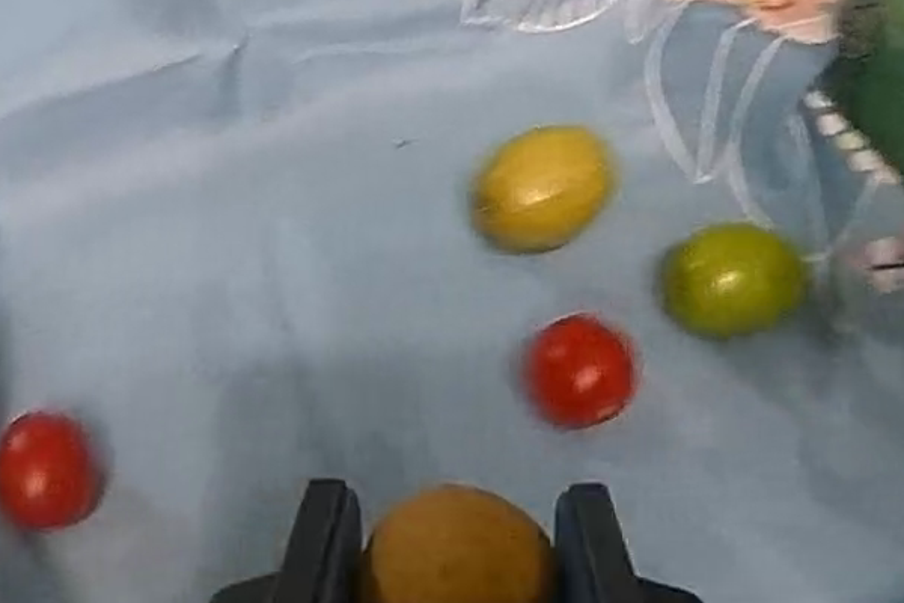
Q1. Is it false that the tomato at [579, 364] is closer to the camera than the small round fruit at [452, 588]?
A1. yes

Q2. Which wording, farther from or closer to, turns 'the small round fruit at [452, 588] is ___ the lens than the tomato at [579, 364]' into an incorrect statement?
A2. farther from

